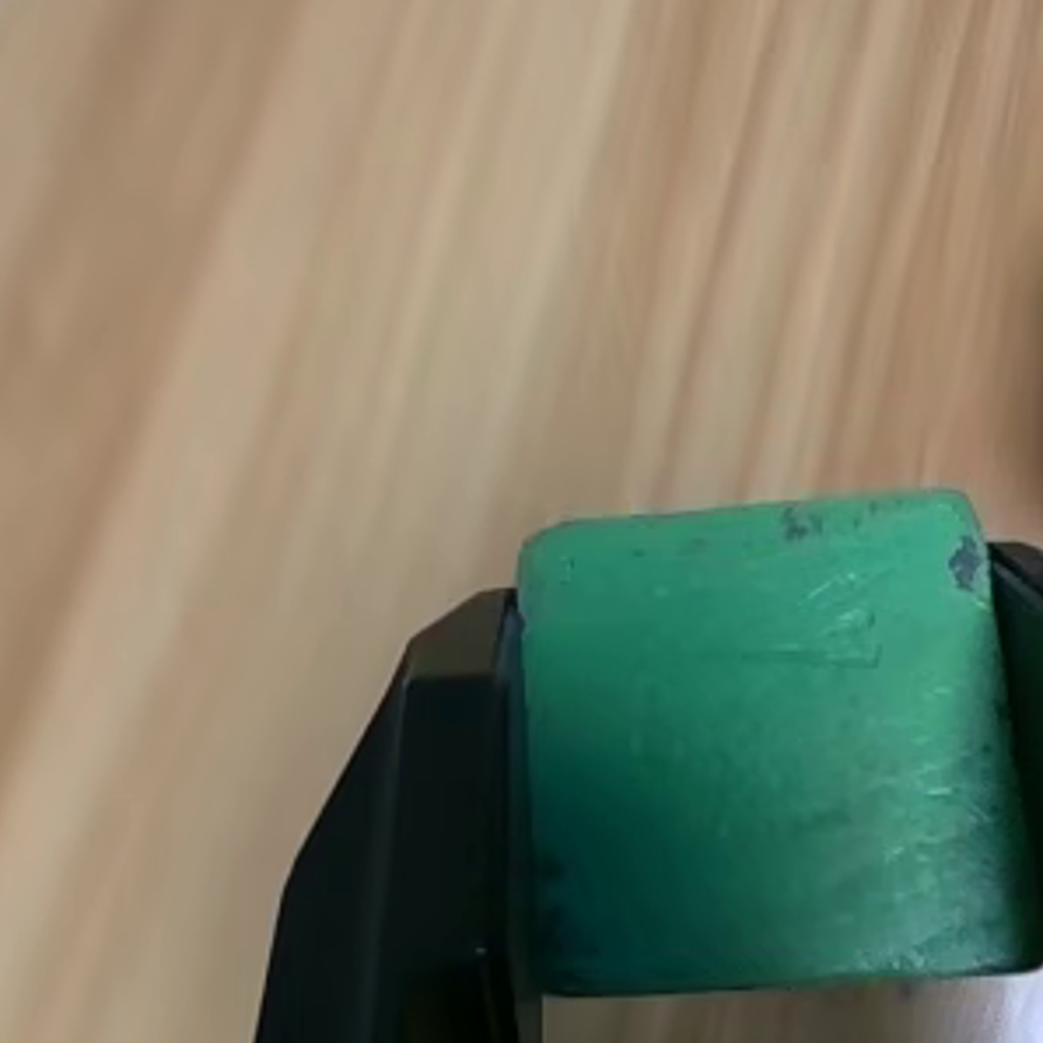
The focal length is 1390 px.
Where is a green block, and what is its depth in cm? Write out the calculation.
Pixel: (771, 775)
Endpoints: (761, 505), (791, 983)
Size in pixels = √((791 − 761)² + (983 − 505)²) = 479 px
Physical size ≈ 4.0 cm
Depth = focal length × physical size ÷ size in pixels = 1390 × 4.0 ÷ 479 = 11.6 cm
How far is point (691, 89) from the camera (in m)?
0.22
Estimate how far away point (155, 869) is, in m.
0.19
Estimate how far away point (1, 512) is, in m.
0.21
